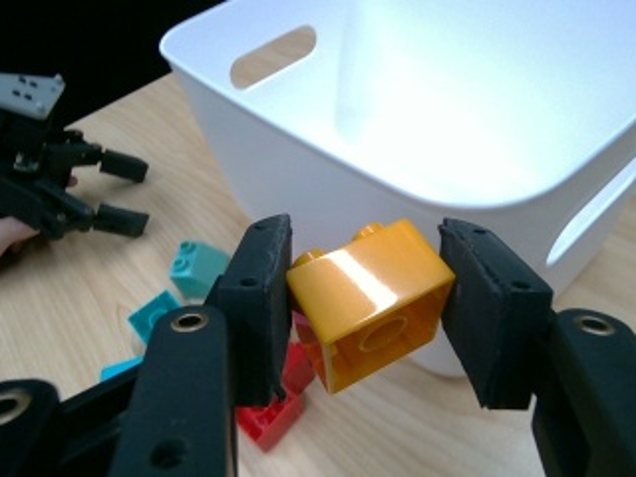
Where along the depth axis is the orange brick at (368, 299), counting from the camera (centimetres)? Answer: 8.9 centimetres.
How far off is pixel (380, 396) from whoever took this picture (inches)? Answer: 9.7 inches.
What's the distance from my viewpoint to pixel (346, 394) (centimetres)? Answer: 25.0 centimetres.
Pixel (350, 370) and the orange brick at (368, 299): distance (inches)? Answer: 0.7 inches.
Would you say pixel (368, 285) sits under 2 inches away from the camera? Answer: No.
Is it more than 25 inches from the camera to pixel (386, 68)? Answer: No.
